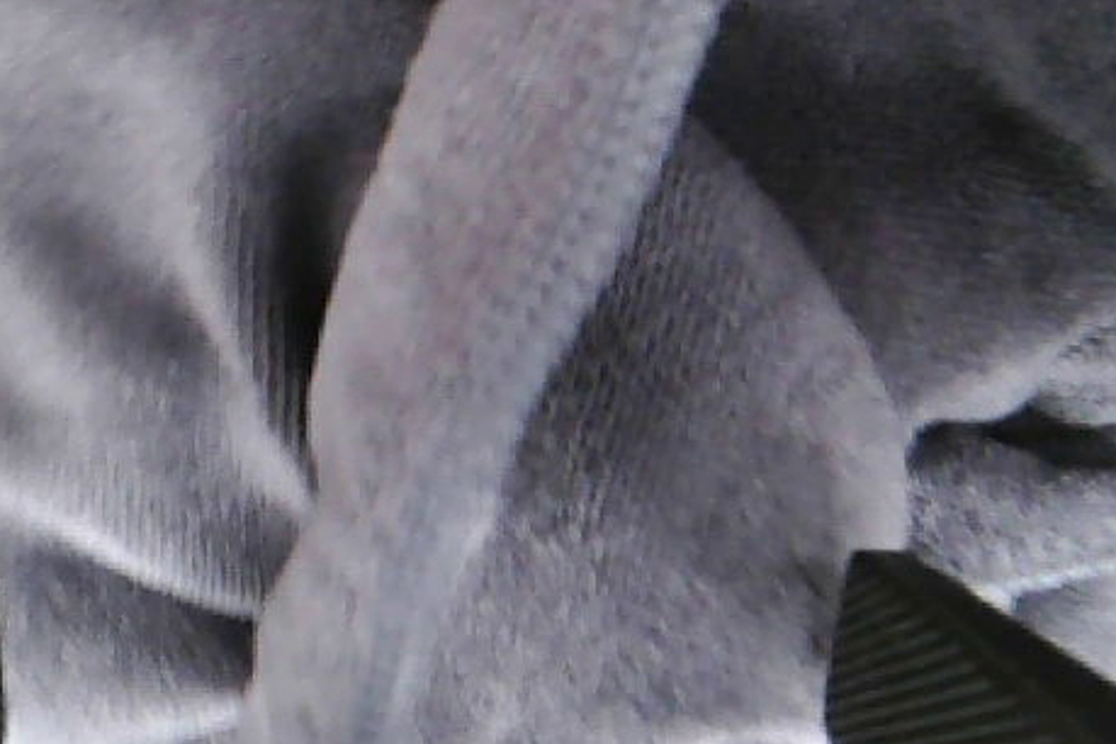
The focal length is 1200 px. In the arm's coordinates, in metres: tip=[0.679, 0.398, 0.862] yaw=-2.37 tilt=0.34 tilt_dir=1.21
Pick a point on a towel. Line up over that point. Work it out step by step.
Towel: at (662, 531)
Where the gripper would land: (413, 644)
Offset right in the picture ≈ 0.022 m
Offset up in the picture ≈ 0.001 m
Picture right, in the arm's axes = (cos(yaw), sin(yaw)) = (cos(-2.37), sin(-2.37)) = (-0.717, -0.697)
Picture up, in the arm's axes = (-sin(yaw), cos(yaw)) = (0.697, -0.717)
Move = offset right · picture right + offset up · picture up = 0.022 · (-0.717, -0.697) + 0.001 · (0.697, -0.717) = (-0.015, -0.016) m
New position = tip + move = (0.679, 0.398) + (-0.015, -0.016) = (0.664, 0.382) m
Distance to move = √((-0.015)² + (-0.016)²) = 0.022 m
Lined up before moving (within 0.02 m)? 0.022 ≥ 0.02, so no
